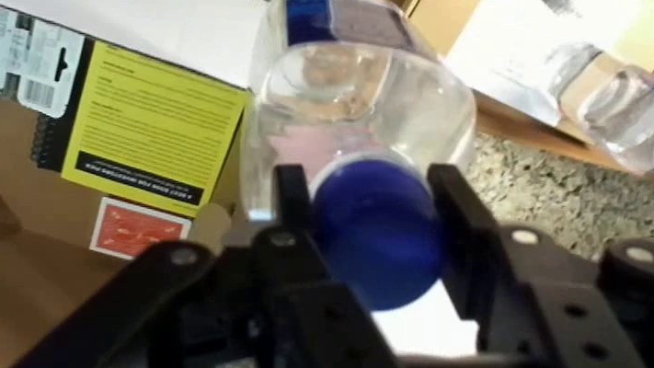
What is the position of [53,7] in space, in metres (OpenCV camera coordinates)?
(-0.146, -0.094, 0.342)

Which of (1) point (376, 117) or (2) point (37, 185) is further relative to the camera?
(2) point (37, 185)

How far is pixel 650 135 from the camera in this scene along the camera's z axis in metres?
0.502

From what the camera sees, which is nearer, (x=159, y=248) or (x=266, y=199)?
(x=159, y=248)

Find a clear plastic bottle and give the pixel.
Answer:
(356, 84)

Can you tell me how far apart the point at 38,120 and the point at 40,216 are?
10.9cm

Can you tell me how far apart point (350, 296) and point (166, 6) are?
373 millimetres

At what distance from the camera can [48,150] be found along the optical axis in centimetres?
62.1

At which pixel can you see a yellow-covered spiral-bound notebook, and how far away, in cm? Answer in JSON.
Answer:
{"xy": [157, 121], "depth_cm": 58.8}

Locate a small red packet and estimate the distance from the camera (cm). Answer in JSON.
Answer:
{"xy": [139, 227], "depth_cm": 66.5}

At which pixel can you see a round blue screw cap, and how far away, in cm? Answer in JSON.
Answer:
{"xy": [379, 240], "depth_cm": 15.3}

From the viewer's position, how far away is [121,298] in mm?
106

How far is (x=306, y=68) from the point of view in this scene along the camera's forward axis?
0.198 meters

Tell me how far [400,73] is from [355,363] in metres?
0.122

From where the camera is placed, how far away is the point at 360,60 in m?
0.198

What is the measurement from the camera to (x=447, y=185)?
0.163 meters

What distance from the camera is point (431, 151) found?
199 mm

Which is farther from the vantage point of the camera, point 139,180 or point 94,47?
point 139,180

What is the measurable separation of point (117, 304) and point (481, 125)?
0.577 m

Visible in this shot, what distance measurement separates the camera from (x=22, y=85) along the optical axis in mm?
576

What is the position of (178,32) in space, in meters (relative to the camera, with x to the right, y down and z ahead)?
(-0.089, -0.091, 0.393)
